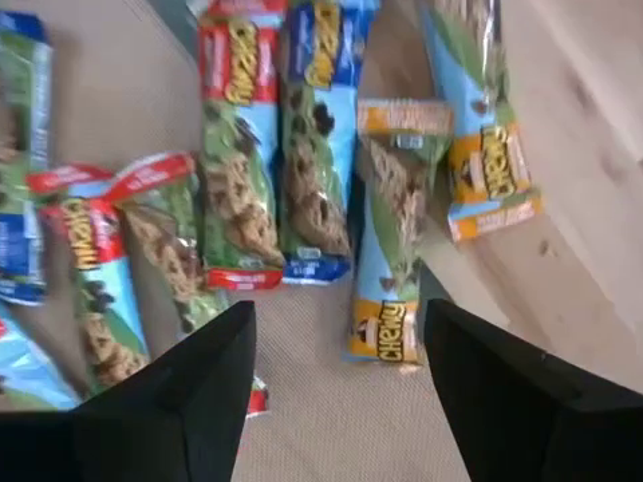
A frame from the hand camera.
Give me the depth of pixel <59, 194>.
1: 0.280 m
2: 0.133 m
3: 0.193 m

3

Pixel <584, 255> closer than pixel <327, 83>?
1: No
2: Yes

1

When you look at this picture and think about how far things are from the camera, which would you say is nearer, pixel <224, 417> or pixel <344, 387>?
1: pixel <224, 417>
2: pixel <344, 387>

1

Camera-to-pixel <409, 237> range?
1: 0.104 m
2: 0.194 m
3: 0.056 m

2

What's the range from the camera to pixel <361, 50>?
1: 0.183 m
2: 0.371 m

1

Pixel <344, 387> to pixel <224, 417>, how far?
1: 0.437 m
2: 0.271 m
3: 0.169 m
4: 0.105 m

3

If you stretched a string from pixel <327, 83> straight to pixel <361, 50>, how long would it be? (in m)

0.020 m

